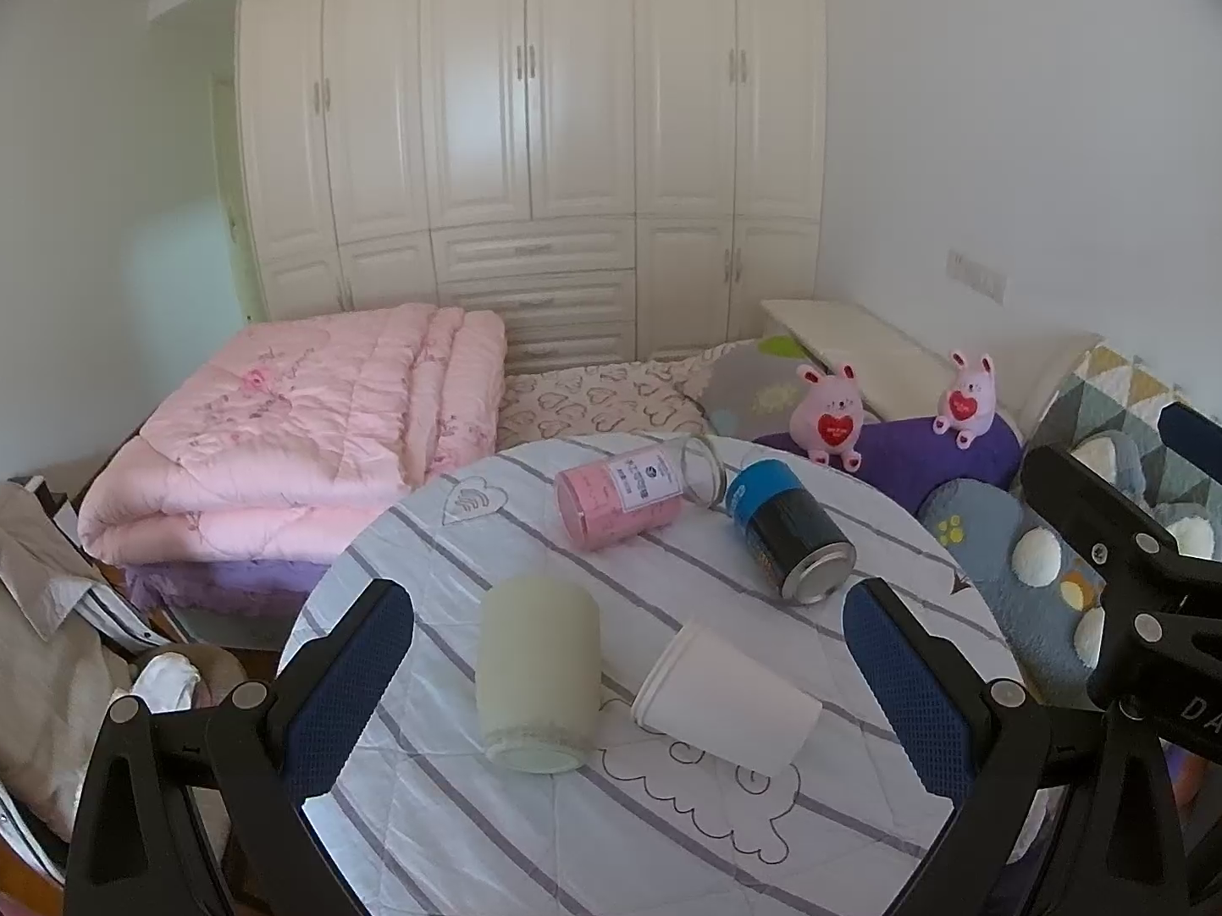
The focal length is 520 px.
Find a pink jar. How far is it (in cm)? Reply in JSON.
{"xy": [610, 500], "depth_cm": 39.3}
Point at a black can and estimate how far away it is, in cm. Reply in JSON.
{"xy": [798, 546], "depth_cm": 34.6}
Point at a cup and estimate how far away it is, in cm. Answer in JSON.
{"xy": [704, 695], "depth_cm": 24.6}
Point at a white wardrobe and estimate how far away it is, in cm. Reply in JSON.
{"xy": [544, 102], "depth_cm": 160.1}
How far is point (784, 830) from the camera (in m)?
0.216
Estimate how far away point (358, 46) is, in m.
1.341
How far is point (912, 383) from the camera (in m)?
1.212
